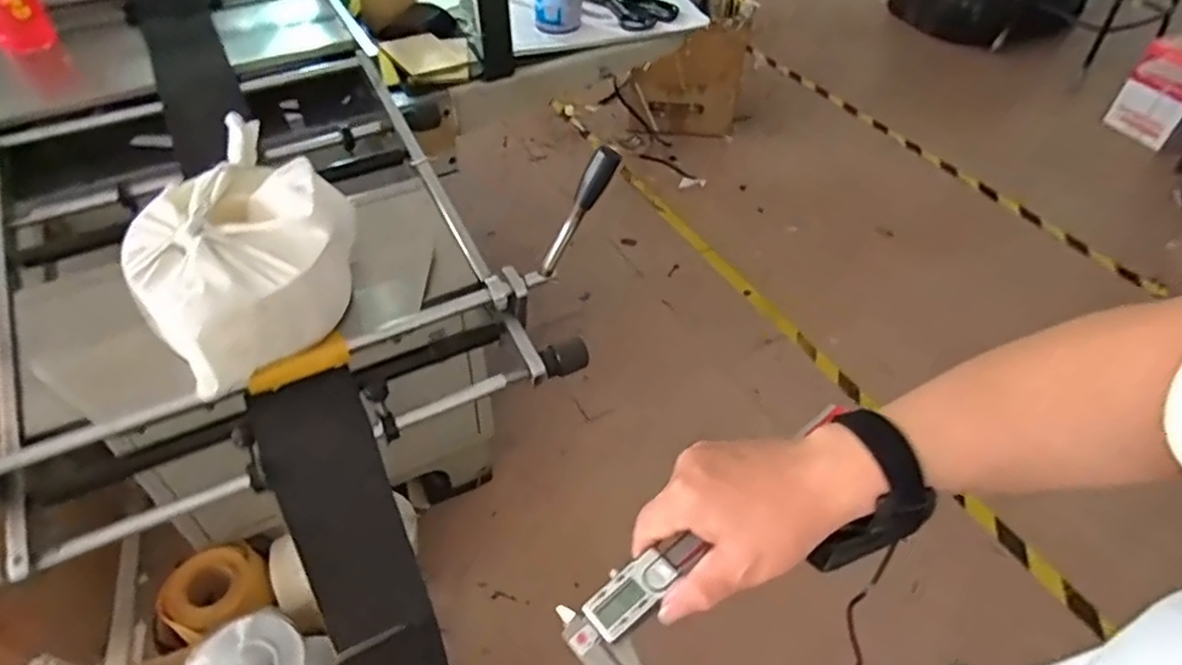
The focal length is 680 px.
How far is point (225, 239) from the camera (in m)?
0.496
